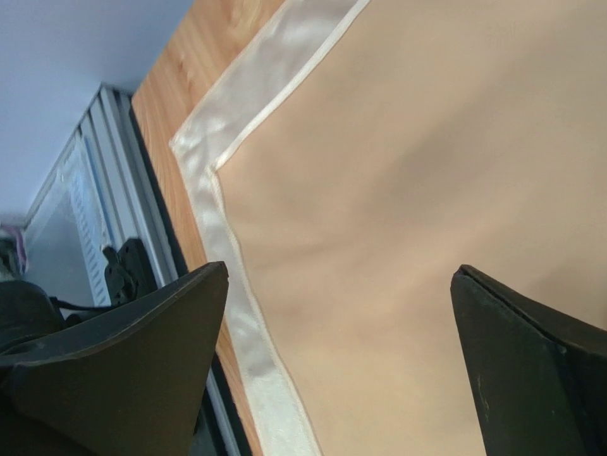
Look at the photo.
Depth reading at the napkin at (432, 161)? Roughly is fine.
229 millimeters.
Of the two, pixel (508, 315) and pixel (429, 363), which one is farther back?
Pixel (429, 363).
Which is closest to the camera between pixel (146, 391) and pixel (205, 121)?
Pixel (146, 391).
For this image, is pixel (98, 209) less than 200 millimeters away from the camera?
No.
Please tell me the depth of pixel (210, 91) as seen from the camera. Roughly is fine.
376 millimeters.
